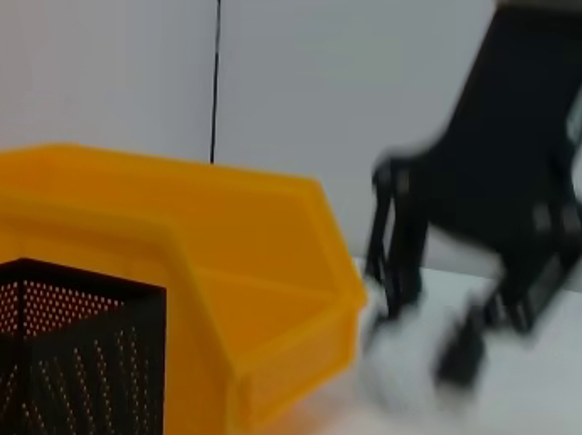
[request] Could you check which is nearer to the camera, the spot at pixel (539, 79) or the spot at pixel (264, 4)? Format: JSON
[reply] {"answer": "spot at pixel (539, 79)"}
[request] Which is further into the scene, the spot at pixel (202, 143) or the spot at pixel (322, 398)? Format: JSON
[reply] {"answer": "spot at pixel (202, 143)"}
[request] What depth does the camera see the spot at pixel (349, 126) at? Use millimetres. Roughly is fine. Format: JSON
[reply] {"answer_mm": 871}
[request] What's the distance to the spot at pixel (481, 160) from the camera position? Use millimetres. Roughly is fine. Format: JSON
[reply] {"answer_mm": 397}
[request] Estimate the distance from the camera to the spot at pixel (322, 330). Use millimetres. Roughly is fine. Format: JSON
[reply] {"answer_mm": 503}
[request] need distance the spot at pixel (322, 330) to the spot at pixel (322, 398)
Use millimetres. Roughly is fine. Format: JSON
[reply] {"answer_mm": 78}
